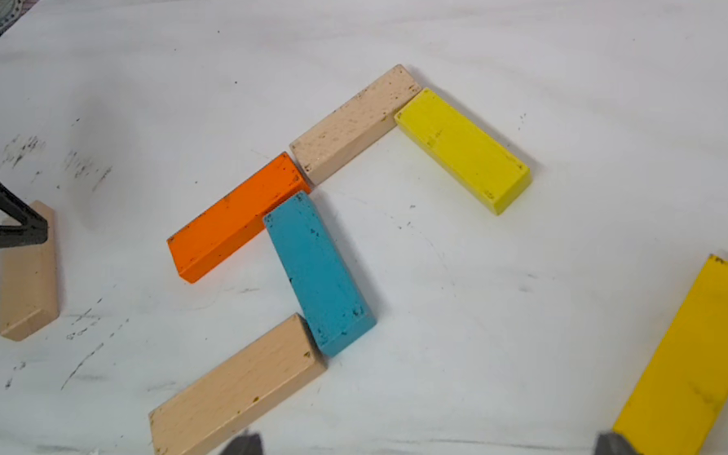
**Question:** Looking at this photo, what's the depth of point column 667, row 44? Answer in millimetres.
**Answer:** 305 mm

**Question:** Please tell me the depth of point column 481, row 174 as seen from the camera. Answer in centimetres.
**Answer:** 29.8 cm

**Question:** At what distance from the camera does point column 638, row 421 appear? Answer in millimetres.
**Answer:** 222 mm

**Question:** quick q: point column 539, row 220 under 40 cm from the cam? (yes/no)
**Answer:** Yes

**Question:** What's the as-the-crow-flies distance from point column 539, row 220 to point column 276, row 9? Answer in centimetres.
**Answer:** 28.2 cm

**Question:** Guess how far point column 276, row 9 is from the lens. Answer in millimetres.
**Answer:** 447 mm

